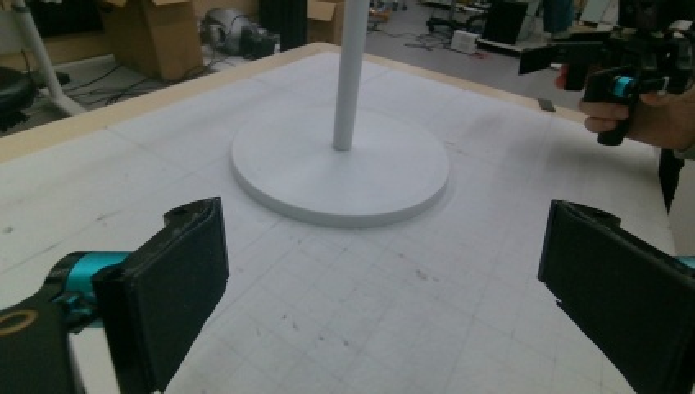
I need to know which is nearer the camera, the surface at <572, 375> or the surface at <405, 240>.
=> the surface at <572, 375>
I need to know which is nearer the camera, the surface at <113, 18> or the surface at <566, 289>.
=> the surface at <566, 289>
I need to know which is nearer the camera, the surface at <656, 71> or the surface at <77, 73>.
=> the surface at <656, 71>
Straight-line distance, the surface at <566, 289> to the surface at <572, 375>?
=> roughly 0.153 m
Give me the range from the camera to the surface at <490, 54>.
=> roughly 3.184 m
